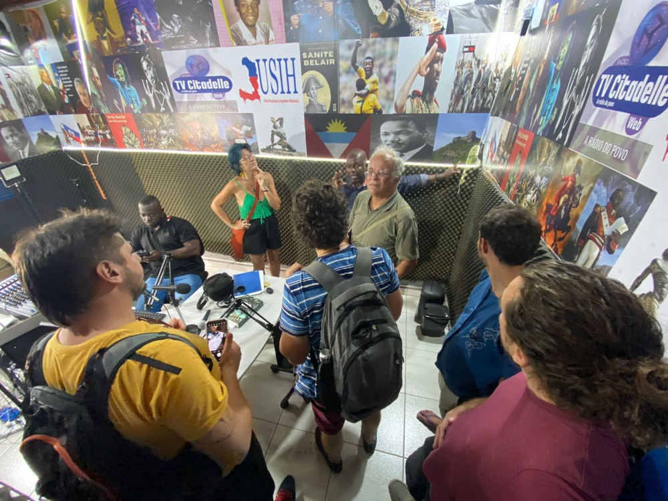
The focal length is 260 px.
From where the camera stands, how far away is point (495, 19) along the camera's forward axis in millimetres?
2217

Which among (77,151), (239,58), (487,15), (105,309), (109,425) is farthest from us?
(77,151)

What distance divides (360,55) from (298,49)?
0.66m

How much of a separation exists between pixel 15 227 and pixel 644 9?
21.6 ft

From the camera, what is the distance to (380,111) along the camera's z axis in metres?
2.79

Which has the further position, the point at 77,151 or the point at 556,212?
the point at 77,151

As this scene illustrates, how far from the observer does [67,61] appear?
3.42m

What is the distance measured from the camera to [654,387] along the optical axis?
1.77 ft

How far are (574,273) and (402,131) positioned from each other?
2.55 m

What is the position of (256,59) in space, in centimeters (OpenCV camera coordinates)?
(-85, -209, 283)

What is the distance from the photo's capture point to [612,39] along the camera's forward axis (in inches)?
44.5

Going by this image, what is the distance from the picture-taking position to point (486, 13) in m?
2.22

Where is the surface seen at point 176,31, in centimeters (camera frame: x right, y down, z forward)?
(-175, -244, 288)

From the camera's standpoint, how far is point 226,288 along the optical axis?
5.99 ft

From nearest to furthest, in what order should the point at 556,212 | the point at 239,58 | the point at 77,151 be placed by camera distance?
the point at 556,212, the point at 239,58, the point at 77,151

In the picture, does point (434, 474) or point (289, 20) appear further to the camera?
point (289, 20)

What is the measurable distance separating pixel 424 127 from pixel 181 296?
307 centimetres

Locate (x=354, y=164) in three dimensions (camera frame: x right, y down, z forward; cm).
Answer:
(22, -92, 278)

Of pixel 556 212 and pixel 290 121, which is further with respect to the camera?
pixel 290 121

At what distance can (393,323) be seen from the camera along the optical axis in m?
1.28

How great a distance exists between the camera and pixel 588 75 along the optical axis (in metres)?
1.28

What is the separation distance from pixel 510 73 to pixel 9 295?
4406 mm

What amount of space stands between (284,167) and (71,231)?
8.78 feet
